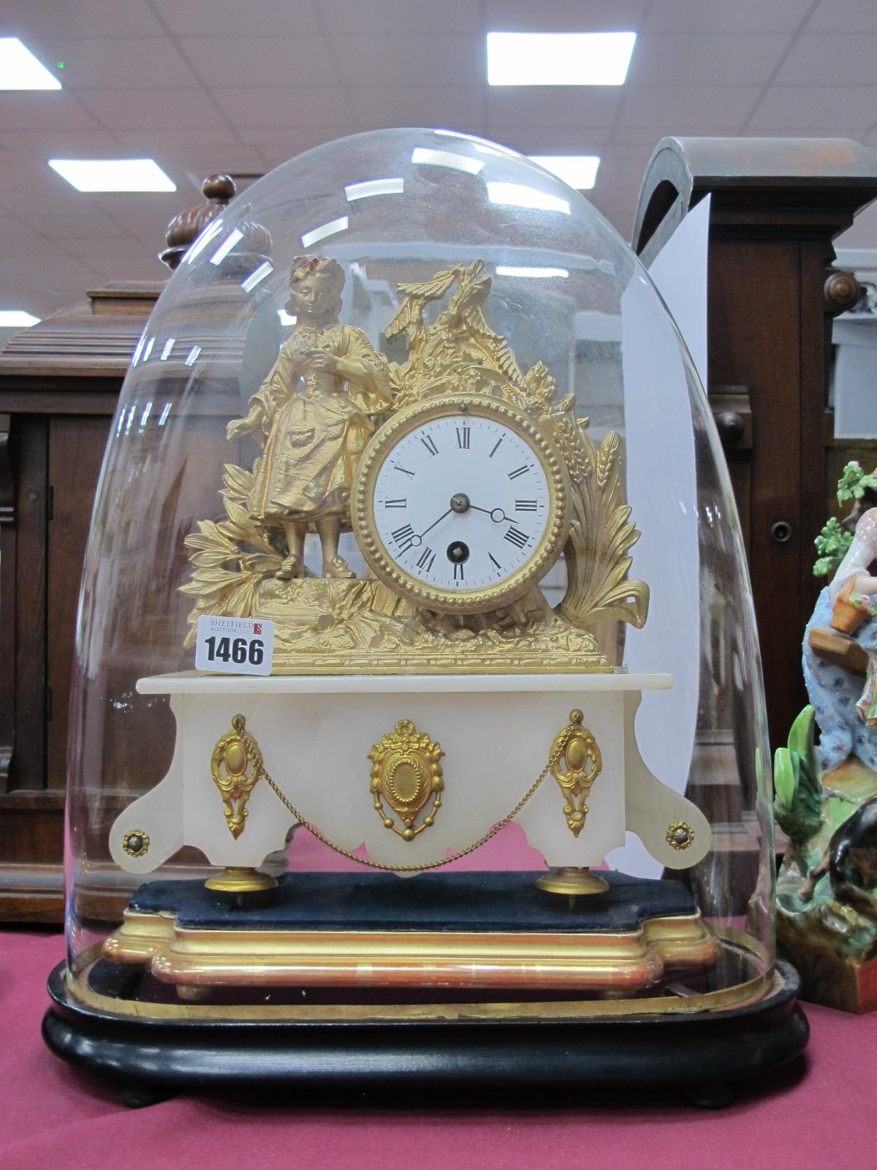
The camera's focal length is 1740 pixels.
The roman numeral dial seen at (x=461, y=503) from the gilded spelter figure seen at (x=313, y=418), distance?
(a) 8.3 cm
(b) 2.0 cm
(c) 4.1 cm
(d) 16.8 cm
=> a
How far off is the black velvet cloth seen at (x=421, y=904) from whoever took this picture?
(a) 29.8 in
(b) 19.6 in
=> a
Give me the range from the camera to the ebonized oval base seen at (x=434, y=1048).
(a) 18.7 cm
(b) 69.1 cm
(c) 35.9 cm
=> b
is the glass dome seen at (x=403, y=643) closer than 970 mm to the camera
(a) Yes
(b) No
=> a
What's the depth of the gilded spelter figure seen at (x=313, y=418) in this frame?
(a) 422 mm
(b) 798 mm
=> b
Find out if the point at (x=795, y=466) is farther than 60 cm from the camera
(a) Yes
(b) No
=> a
